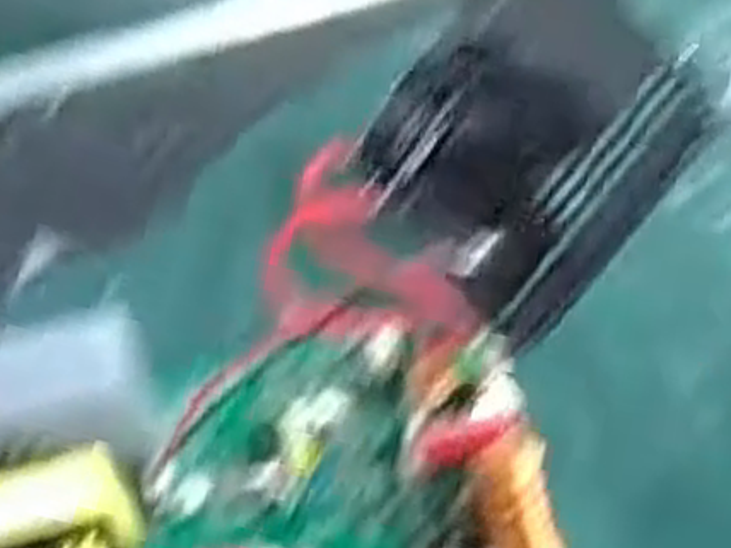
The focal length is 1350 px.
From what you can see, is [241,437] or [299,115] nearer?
[241,437]

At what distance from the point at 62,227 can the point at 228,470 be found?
4.19 inches

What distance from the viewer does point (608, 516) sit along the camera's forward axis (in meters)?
0.382

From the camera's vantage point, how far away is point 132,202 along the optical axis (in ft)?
1.468

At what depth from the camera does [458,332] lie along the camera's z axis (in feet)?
1.315

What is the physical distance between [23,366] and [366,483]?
99 mm

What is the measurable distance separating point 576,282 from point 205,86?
153mm

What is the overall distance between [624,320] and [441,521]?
0.087 meters

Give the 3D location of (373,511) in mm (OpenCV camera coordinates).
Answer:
(2, 67, 381)

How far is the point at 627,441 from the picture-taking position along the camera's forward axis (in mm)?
392

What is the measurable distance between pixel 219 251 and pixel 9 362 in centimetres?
9.3

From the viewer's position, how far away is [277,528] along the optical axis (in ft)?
1.232

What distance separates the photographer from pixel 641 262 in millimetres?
417

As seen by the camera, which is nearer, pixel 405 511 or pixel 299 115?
pixel 405 511

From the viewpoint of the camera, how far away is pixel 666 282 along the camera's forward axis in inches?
16.28

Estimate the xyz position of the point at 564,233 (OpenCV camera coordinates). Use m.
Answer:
(0.056, -0.012, 0.378)

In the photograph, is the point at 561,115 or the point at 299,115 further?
the point at 299,115

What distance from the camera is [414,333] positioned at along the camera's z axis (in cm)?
40.1

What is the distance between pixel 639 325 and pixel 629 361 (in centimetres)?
1.2

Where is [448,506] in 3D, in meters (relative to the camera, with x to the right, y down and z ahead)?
(0.023, 0.065, 0.375)

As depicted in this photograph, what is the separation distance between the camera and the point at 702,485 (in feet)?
1.257
